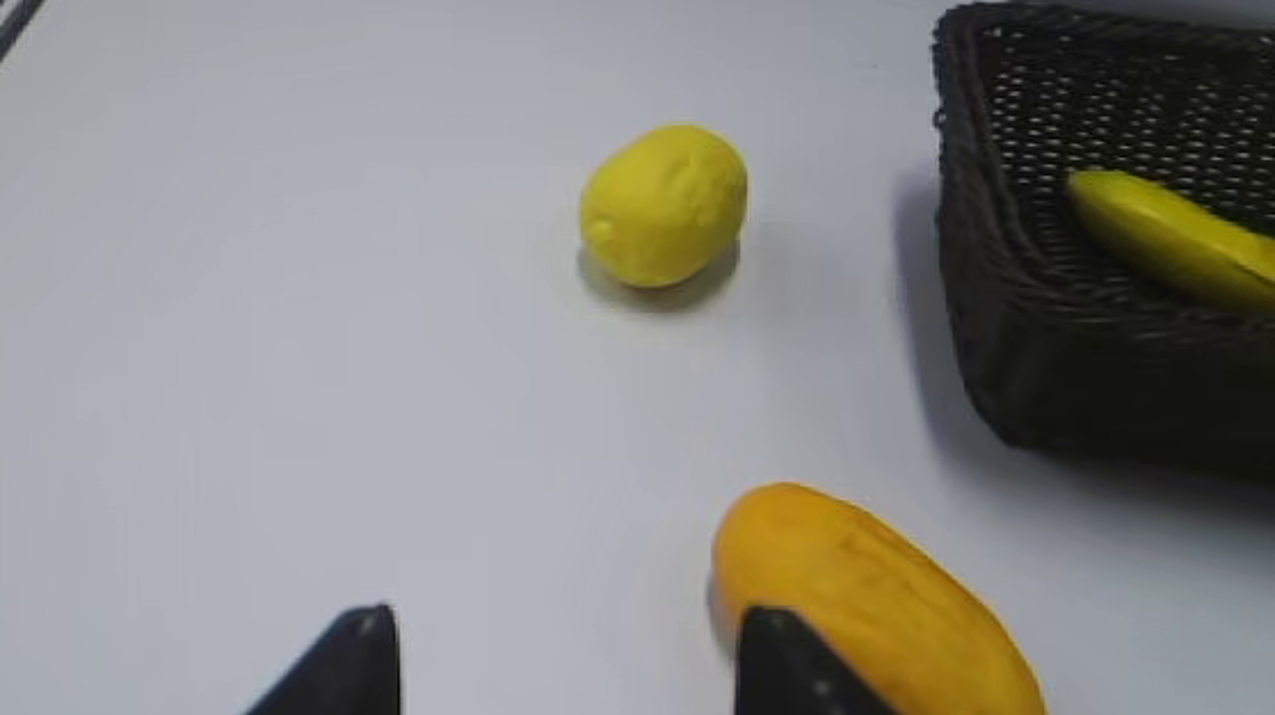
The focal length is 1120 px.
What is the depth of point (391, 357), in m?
0.454
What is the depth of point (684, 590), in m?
0.396
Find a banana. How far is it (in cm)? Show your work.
Pixel: (1177, 240)
Endpoints: (1157, 276), (1192, 202)
Size in the image = sqrt((1192 - 1157)^2 + (276 - 202)^2) = 82 px
True size: about 3.2 cm
Depth = focal length * true size / size in the image = 1120 * 3.2 / 82 = 43.7 cm
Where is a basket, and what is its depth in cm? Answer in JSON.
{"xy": [1081, 355], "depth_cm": 37.8}
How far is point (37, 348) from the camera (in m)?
0.441
